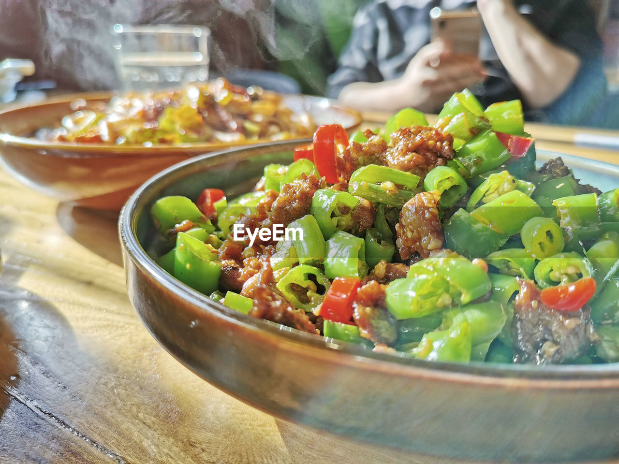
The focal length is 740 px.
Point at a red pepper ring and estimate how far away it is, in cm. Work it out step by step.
Location: (328, 150)
Opposite edges: (327, 182), (331, 124)
Apparent span = sqrt((331 - 327)^2 + (182 - 124)^2) = 58 px
Physical span ≈ 2.4 cm
Distance = focal length * physical span / apparent span = 740 * 2.4 / 58 = 30.6 cm
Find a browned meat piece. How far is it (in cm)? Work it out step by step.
Location: (548, 329)
Opposite edges: (514, 311), (585, 351)
Apparent span = sqrt((585 - 514)^2 + (351 - 311)^2) = 81 px
Physical span ≈ 2.8 cm
Distance = focal length * physical span / apparent span = 740 * 2.8 / 81 = 25.6 cm
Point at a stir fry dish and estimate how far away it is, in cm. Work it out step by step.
Location: (183, 117)
Opposite edges: (36, 135), (304, 112)
Apparent span = sqrt((304 - 36)^2 + (135 - 112)^2) = 269 px
Physical span ≈ 17.1 cm
Distance = focal length * physical span / apparent span = 740 * 17.1 / 269 = 47.0 cm
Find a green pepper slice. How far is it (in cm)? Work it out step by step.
Location: (455, 276)
Opposite edges: (415, 263), (491, 289)
Apparent span = sqrt((491 - 415)^2 + (289 - 263)^2) = 80 px
Physical span ≈ 2.7 cm
Distance = focal length * physical span / apparent span = 740 * 2.7 / 80 = 25.0 cm
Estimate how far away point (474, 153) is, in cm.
28.7
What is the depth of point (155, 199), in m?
0.31
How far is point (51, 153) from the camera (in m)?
0.37
